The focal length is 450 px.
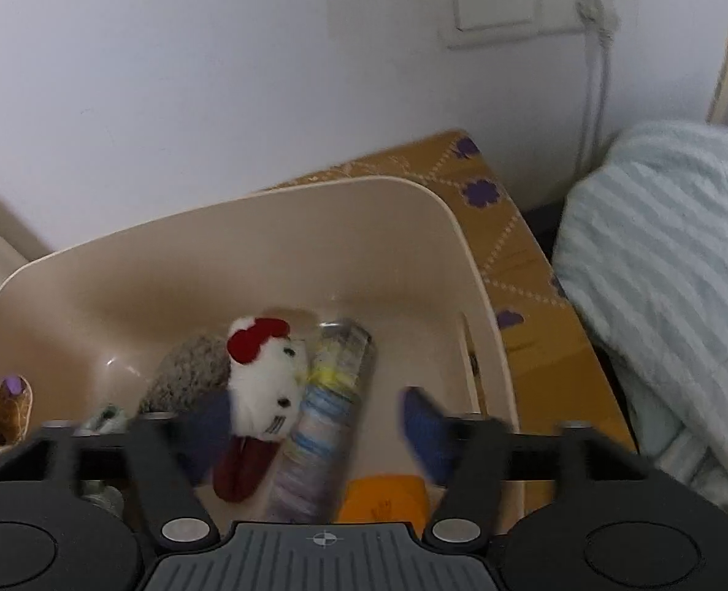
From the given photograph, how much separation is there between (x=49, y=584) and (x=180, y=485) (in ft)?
0.10

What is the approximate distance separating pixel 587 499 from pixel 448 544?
0.080 feet

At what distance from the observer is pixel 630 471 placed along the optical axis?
0.231 ft

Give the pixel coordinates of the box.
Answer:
[326,401]

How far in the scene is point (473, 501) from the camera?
0.07 metres

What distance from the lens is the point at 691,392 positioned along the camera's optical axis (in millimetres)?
233

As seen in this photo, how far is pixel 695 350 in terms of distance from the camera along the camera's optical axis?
0.776ft

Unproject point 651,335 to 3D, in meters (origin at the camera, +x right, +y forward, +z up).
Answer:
(0.190, 0.258, -0.027)

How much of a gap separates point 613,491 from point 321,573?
0.158ft

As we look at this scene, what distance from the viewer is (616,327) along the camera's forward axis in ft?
0.90

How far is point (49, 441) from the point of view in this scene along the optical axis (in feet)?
0.24

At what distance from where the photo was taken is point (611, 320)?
0.28 metres

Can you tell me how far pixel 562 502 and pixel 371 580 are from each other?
0.108 feet

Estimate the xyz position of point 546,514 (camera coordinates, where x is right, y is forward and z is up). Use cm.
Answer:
(2.8, 5.9, -3.3)

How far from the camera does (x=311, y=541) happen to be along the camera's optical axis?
55 mm
